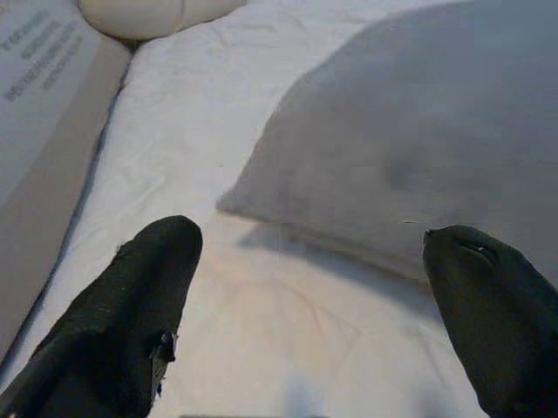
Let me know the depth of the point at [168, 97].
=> 674 mm
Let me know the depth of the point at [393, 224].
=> 215 mm
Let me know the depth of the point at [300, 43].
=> 679 mm
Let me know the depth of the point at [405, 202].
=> 208 mm
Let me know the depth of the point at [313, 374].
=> 257 mm
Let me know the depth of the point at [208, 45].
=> 815 mm
